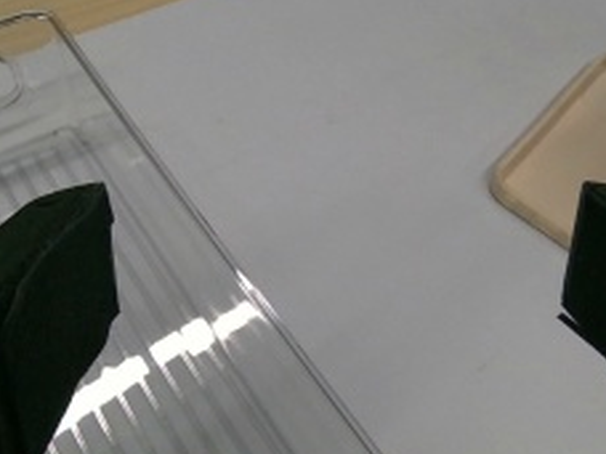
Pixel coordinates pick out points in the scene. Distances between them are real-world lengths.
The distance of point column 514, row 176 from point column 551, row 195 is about 23 mm.
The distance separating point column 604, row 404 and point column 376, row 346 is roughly 104 mm.
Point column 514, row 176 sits 328 mm from the camera.
